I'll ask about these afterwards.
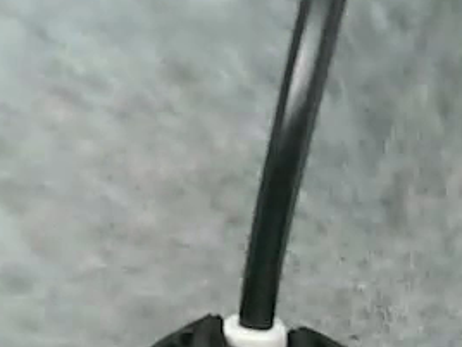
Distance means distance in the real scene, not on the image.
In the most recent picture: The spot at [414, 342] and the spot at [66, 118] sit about 4 inches from each other.
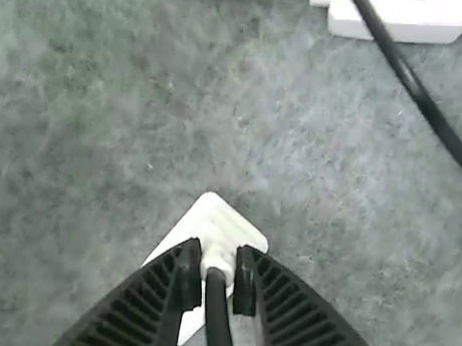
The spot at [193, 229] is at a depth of 6 inches.
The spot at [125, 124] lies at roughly 7 inches from the camera.
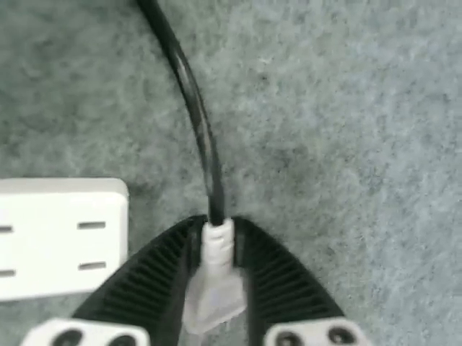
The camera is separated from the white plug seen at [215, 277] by 5 inches.
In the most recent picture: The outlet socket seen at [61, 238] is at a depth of 3 inches.
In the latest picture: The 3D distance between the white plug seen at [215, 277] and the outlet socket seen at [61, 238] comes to 2 inches.
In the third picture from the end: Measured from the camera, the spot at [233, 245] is 7 inches away.
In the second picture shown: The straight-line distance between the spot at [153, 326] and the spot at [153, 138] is 4 inches.
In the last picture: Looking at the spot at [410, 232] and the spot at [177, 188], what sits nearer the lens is the spot at [177, 188].
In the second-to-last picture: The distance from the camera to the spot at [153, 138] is 7 inches.
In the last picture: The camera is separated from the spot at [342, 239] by 6 inches.
